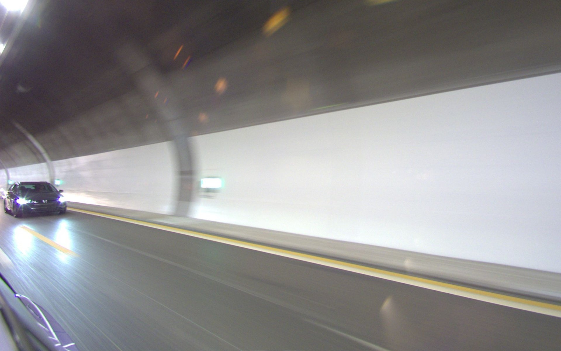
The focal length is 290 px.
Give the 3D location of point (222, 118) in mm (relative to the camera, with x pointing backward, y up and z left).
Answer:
(-9485, 1777, 1747)

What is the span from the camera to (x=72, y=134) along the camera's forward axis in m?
18.2

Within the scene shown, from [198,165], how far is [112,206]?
26.1ft

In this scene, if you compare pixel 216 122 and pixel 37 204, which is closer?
pixel 216 122

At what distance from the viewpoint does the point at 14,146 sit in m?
28.1

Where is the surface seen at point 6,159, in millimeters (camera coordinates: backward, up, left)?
(-33948, 1706, 31420)

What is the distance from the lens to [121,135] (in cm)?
1444

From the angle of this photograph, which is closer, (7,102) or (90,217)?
(90,217)

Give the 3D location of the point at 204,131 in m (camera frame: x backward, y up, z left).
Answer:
(-10.28, 1.47, 2.51)

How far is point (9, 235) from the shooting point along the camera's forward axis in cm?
789

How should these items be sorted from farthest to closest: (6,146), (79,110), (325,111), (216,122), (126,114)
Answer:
(6,146)
(79,110)
(126,114)
(216,122)
(325,111)

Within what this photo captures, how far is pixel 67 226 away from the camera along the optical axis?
950 centimetres

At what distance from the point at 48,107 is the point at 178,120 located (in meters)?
11.5

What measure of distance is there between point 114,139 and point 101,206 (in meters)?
4.08

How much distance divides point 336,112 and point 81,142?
17604 millimetres

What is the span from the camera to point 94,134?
1630cm

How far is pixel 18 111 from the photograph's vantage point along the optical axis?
785 inches

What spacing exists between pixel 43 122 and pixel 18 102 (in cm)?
165

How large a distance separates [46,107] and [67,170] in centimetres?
629

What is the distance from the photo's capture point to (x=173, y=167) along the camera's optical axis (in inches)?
480

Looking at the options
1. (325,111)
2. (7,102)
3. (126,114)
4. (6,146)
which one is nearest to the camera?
(325,111)

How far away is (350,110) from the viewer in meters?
6.68

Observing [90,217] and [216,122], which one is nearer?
[216,122]
